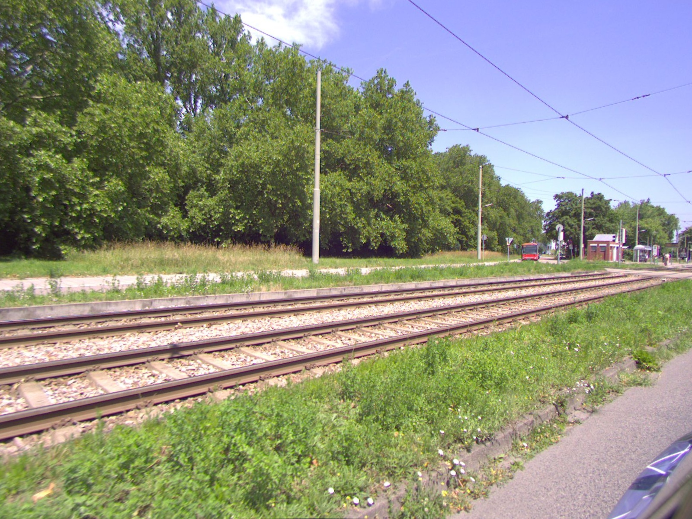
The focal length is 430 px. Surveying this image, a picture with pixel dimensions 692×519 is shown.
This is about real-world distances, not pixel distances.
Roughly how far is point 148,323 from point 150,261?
9.52 metres

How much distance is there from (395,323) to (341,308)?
5.22 ft

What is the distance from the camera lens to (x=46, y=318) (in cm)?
682

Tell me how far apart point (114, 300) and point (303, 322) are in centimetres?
398

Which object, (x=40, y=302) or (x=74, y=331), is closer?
(x=74, y=331)

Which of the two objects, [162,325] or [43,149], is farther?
[43,149]

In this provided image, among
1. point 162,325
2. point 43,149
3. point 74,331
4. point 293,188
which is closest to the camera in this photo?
point 74,331

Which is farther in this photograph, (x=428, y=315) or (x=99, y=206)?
(x=99, y=206)

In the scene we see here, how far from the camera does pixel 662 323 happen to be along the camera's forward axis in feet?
25.2

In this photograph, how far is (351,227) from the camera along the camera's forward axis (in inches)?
1745

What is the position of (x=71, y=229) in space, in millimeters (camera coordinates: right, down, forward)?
(-14131, -1462, 21148)

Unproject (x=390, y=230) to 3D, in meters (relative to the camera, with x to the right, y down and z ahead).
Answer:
(4.70, -2.93, 46.03)

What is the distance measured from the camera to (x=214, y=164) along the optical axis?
4604cm

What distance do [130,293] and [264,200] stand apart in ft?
105

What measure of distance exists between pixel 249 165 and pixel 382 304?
29524 millimetres

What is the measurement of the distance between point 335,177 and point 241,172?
8.32 m

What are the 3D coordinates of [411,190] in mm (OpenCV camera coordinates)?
(7376, -7548, 48921)

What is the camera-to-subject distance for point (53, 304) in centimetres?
757

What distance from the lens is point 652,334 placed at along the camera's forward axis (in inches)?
288

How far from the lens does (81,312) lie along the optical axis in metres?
7.87

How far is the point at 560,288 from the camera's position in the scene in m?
17.5

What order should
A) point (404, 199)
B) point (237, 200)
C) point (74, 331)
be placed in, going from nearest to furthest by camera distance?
1. point (74, 331)
2. point (237, 200)
3. point (404, 199)

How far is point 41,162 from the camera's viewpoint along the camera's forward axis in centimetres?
1943
